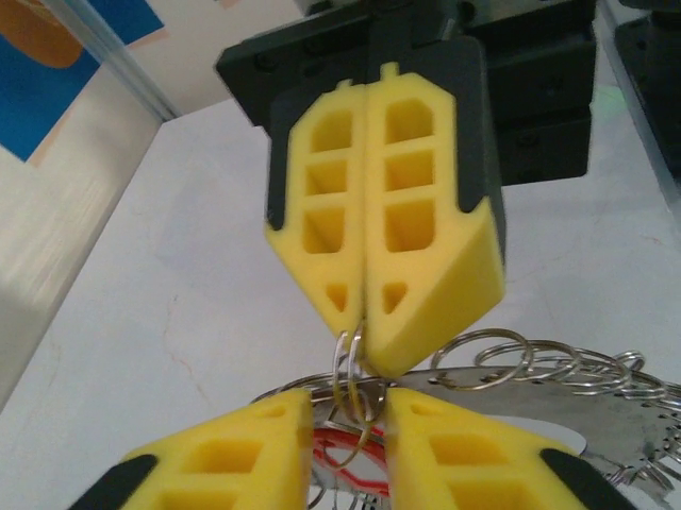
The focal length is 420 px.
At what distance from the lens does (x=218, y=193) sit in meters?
0.566

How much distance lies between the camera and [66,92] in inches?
26.29

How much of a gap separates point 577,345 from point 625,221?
106mm

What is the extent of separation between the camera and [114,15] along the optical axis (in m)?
0.700

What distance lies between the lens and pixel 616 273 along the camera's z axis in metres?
0.289

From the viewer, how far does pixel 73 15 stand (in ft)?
2.246

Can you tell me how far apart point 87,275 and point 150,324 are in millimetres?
194

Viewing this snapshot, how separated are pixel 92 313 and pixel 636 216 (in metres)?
0.595

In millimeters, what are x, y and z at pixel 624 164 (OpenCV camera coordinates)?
(228, -73, 334)

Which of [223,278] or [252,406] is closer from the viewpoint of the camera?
[252,406]

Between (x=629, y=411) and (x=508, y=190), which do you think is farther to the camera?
(x=508, y=190)

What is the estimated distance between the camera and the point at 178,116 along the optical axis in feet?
2.763

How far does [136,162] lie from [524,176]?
2.557 ft

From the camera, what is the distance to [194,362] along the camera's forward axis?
1.348ft

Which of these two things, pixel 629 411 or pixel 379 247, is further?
pixel 629 411

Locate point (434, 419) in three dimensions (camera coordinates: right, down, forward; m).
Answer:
(0.017, 0.030, 0.075)

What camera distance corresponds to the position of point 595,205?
32.5 centimetres
